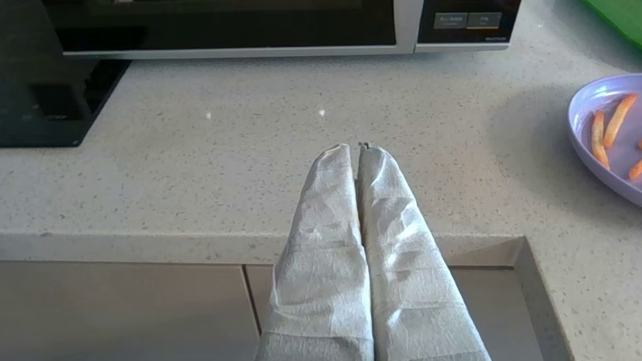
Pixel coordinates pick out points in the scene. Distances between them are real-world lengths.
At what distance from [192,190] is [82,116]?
166 millimetres

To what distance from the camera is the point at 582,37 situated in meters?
0.490

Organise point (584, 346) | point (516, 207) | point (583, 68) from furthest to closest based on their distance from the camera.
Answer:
point (583, 68), point (516, 207), point (584, 346)

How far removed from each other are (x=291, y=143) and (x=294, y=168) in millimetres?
30

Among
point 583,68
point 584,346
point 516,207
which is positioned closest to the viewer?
point 584,346

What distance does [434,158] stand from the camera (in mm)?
371

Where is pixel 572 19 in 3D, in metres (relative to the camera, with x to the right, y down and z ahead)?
(0.290, -0.186, 0.518)

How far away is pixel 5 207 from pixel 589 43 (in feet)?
1.926

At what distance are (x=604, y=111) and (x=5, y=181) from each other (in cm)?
54.0

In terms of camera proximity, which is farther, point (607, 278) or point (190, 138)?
point (190, 138)

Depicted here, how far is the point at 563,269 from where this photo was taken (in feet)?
0.981

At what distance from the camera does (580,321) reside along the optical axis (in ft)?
0.902

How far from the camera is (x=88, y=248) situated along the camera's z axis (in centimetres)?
35.1

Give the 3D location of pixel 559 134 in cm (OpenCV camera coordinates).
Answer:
(20.4, -3.9, 38.5)

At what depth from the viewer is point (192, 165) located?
377 millimetres

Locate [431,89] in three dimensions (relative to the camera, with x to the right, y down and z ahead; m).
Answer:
(0.105, -0.088, 0.431)

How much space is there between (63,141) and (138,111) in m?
0.073

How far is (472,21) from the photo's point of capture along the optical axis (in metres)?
0.460

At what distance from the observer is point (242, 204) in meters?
0.344

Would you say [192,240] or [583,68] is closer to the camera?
[192,240]

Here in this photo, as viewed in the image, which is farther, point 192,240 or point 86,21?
point 86,21

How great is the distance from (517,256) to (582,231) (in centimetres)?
4.7

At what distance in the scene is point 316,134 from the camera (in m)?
0.392
